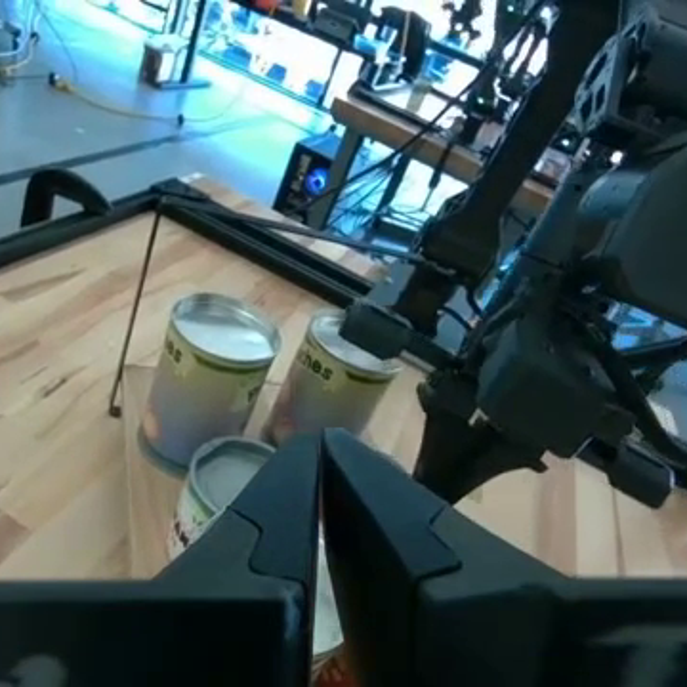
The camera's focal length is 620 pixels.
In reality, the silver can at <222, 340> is 5.9 centimetres wide.
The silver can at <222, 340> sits 35.6 centimetres from the camera.
